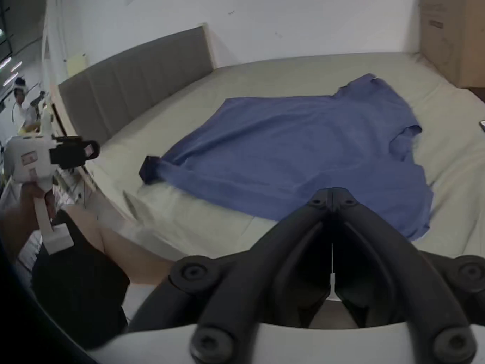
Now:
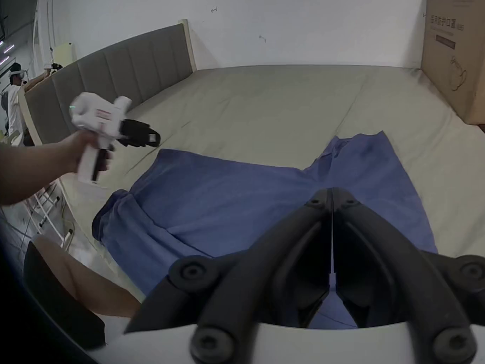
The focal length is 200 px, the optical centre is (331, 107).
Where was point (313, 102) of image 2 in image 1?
[327, 79]
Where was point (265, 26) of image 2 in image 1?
[279, 24]
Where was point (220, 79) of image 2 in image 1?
[242, 72]
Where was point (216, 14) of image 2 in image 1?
[233, 16]
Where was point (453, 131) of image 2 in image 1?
[444, 92]
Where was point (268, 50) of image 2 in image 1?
[282, 45]
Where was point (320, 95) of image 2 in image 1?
[332, 75]
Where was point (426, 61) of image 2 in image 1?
[424, 44]
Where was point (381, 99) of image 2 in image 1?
[383, 74]
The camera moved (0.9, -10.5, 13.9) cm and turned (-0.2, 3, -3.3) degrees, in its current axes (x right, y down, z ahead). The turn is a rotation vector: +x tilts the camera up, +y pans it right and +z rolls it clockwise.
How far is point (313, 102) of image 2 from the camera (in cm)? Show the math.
Same point in image 1: (327, 79)
Lens distortion: small
Without the rotation = (327, 79) rotated by (0.2, -3, 3.3) degrees = (318, 78)
Shift in y = 78 - 102 = -24 px
Pixels from centre = 78 - 107 = -29 px
Depth = (focal length × move down - pixels from centre × move ahead) / shift = (200 × (-10.5) - (-29) × 13.9) / (-24) = (-2100 - (-403.1)) / (-24) = -1696.9 / (-24) = 70.7 cm
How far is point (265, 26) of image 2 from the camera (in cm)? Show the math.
Same point in image 1: (279, 24)
Lens distortion: too large to triangulate
Depth ≈ 108.9 cm
